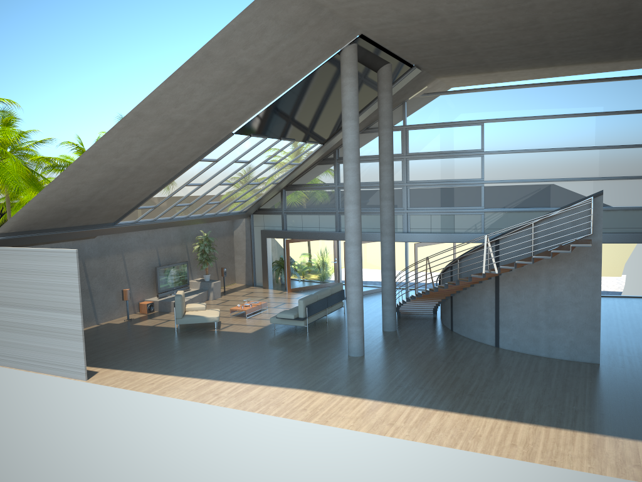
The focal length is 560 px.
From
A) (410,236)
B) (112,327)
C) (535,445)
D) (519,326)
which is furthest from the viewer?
(410,236)

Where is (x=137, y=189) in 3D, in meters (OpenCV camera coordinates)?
(-4.64, -1.29, 14.06)

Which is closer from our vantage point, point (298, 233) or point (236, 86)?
point (236, 86)

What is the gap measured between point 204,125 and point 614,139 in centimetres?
1169

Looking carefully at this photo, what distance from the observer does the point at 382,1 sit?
9874 millimetres

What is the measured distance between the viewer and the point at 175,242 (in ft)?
64.3

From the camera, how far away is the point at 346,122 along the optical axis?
40.0 feet

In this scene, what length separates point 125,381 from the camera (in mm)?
11486

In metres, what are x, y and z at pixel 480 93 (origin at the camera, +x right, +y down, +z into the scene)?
(4.90, -4.51, 17.07)

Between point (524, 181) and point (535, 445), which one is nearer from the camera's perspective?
point (535, 445)

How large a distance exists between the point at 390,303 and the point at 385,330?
0.75m

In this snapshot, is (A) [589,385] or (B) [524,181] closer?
(A) [589,385]

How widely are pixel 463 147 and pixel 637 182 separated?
5046 millimetres

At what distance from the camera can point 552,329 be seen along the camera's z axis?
12.1 m

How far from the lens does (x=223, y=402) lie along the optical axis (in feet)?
33.5

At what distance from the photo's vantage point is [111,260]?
17.0 meters

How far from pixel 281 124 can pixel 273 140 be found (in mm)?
895

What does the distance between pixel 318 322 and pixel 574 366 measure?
689 cm

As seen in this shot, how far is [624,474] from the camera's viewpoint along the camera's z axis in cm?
732

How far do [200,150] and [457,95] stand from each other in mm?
8424

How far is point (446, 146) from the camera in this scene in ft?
57.8

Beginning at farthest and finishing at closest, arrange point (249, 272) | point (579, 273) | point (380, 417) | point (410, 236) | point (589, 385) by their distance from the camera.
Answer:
1. point (249, 272)
2. point (410, 236)
3. point (579, 273)
4. point (589, 385)
5. point (380, 417)

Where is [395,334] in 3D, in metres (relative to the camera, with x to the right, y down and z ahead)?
(1.94, 2.43, 14.48)
